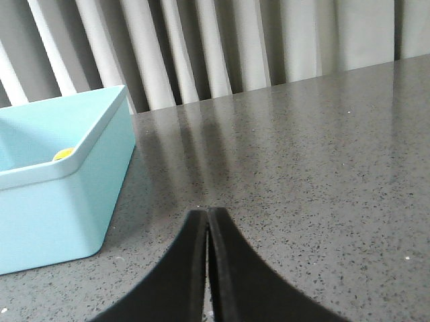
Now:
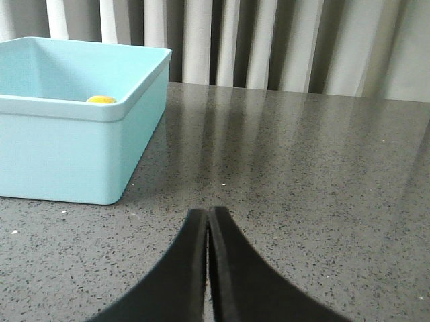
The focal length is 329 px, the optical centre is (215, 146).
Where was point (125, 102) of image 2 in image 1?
[77, 152]
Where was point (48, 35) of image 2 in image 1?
[9, 104]
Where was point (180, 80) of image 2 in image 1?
[147, 109]
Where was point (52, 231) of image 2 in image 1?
[41, 298]
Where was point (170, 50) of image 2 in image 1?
[124, 85]
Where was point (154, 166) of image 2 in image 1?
[132, 202]
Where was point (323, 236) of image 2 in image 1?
[304, 224]
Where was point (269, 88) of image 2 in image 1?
[234, 92]
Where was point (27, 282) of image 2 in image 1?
out of view
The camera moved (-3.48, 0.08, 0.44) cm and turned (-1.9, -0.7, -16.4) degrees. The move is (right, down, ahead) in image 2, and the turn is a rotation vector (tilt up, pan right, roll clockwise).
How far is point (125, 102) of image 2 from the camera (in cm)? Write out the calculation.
Same point in image 1: (77, 152)
Lens distortion: small
Corrected for the turn = (77, 152) rotated by (1.9, 0.7, 16.4) degrees = (87, 103)
Parallax in x = 87 − 125 = -38 px
Pixels from centre = 87 − 215 = -128 px
Depth = (focal length × move right − pixels from centre × move ahead) ÷ parallax = (329 × (-3.48) − (-128) × 0.44) ÷ (-38) = (-1144.92 − (-56.32)) ÷ (-38) = -1088.6 ÷ (-38) = 28.6 cm
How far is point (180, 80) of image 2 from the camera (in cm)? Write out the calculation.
Same point in image 1: (147, 109)
Lens distortion: small
Corrected for the turn = (147, 109) rotated by (1.9, 0.7, 16.4) degrees = (166, 81)
Parallax in x = 166 − 180 = -14 px
Pixels from centre = 166 − 215 = -49 px
Depth = (focal length × move right − pixels from centre × move ahead) ÷ parallax = (329 × (-3.48) − (-49) × 0.44) ÷ (-14) = (-1144.92 − (-21.56)) ÷ (-14) = -1123.36 ÷ (-14) = 80.2 cm
